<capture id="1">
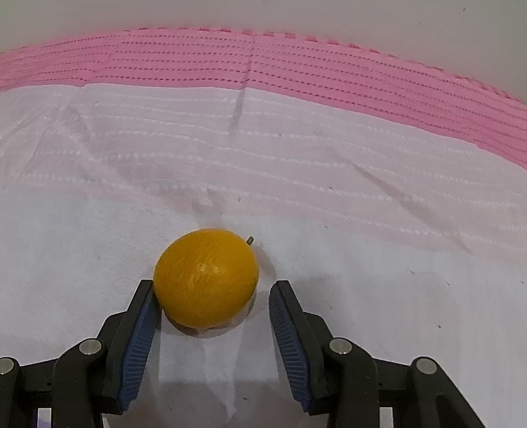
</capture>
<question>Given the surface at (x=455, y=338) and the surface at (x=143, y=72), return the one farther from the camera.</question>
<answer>surface at (x=143, y=72)</answer>
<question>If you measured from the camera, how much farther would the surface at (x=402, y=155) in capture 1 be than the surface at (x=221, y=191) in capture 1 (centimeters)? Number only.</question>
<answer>4.4</answer>
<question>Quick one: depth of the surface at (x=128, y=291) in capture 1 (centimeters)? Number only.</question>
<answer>12.0</answer>
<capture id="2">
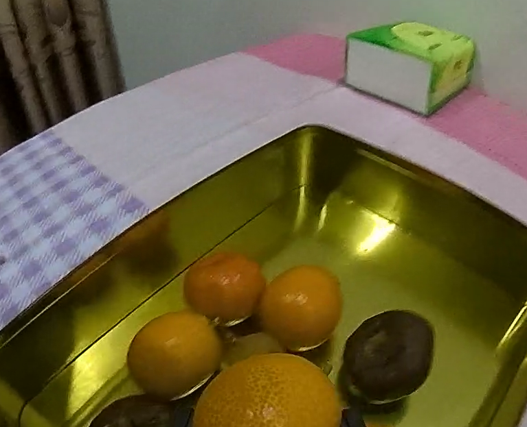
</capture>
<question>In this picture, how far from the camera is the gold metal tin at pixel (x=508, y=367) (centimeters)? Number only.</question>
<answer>17.9</answer>
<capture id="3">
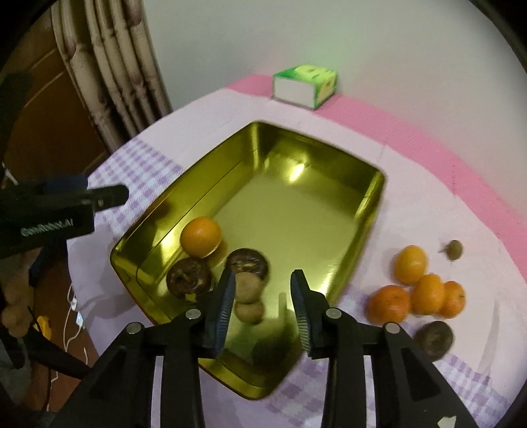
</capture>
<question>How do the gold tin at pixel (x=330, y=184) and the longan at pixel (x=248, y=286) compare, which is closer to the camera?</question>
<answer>longan</answer>
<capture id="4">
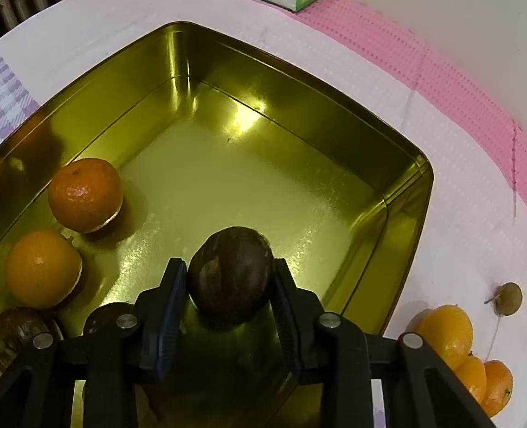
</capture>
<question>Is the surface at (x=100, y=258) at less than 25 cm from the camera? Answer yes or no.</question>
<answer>Yes</answer>
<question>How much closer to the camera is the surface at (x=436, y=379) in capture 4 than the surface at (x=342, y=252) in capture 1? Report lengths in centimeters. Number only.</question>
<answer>9.0</answer>
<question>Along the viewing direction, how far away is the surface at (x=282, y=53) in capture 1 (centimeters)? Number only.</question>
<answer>28.3</answer>
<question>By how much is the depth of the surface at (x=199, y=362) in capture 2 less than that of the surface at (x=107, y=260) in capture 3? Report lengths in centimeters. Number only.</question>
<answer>3.3</answer>
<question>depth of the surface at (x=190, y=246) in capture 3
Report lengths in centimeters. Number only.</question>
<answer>17.4</answer>
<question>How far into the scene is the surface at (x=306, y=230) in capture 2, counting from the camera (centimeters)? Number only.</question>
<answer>25.3</answer>
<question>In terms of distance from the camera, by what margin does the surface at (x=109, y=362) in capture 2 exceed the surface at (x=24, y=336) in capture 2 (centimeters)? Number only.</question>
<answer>3.1</answer>
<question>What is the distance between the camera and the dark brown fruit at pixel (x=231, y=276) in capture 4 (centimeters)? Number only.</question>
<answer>10.0</answer>
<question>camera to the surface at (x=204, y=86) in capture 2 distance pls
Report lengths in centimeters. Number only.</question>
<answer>43.4</answer>
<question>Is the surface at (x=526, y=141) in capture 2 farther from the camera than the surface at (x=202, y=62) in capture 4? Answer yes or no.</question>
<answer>Yes</answer>
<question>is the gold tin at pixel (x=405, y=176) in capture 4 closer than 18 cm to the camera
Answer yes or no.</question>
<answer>Yes</answer>
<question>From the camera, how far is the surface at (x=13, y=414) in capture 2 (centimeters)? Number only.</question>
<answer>15.8</answer>
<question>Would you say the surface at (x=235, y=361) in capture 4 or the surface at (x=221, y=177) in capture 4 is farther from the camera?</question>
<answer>surface at (x=221, y=177) in capture 4</answer>
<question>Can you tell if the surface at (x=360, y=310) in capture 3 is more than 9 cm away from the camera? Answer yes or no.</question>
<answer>Yes</answer>
